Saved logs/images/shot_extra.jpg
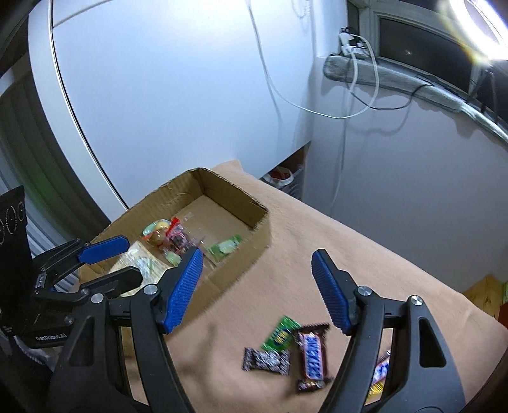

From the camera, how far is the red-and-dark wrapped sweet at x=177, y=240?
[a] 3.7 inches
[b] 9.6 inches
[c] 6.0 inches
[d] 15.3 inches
b
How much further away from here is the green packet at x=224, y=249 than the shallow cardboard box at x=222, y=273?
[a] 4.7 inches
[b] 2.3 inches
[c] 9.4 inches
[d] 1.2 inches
b
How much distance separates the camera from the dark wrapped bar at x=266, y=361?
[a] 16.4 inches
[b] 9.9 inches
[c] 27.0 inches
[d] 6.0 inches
d
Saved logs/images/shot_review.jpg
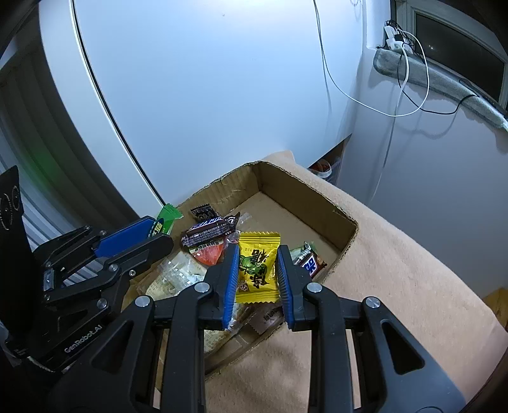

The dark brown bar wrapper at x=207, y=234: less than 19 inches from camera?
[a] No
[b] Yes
b
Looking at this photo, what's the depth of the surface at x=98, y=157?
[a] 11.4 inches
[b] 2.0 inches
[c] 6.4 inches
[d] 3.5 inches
c
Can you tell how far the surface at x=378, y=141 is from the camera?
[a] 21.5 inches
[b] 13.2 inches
a
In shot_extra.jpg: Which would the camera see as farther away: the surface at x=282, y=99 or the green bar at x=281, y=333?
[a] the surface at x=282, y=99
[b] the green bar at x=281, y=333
a
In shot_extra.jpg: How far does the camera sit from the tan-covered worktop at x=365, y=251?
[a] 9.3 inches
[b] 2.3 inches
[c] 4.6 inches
a
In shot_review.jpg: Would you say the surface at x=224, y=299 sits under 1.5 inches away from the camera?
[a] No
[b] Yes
a
